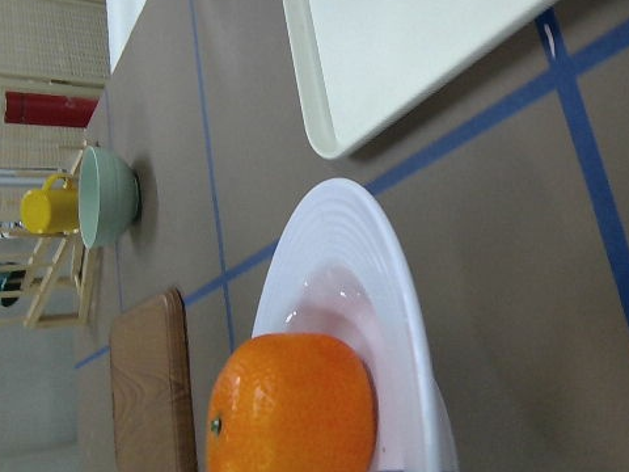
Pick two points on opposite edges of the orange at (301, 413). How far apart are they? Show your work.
Physical size ≈ 5.4 cm
Endpoints: (209, 413), (375, 413)
Size in the image = 375 − 209 = 166 px
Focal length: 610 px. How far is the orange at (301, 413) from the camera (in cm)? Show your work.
Distance from the camera = focal length × physical size ÷ size in the image = 610 × 5.4 ÷ 166 = 19.8 cm
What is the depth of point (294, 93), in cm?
45.2
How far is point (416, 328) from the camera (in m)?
0.137
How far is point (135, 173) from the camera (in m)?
0.814
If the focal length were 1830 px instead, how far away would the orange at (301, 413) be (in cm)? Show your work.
Distance from the camera = focal length × physical size ÷ size in the image = 1830 × 5.4 ÷ 166 = 59.5 cm
